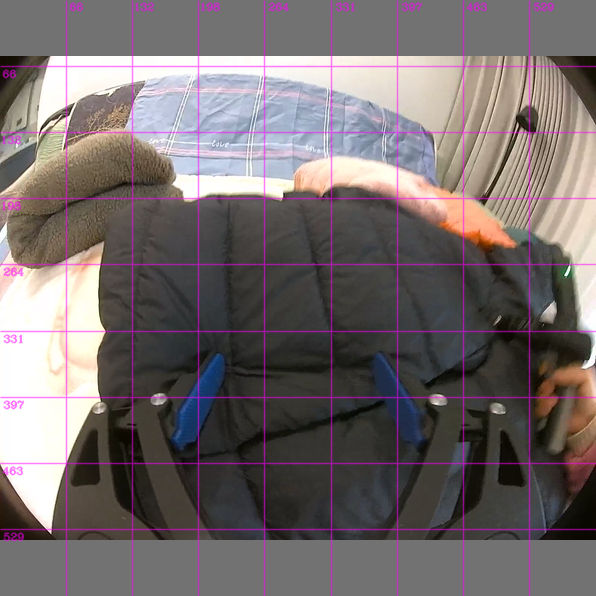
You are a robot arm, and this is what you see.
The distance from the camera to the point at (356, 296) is thirteen centimetres.
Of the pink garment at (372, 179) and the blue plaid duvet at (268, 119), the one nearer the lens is the pink garment.
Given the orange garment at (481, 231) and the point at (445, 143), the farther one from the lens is the point at (445, 143).
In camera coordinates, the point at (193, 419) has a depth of seven centimetres.
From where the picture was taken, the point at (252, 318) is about twelve centimetres away.
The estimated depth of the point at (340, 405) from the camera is ten centimetres.
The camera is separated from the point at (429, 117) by one hundred one centimetres.
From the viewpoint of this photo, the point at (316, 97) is seventy-six centimetres away.
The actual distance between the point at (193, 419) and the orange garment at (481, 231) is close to fifty centimetres.
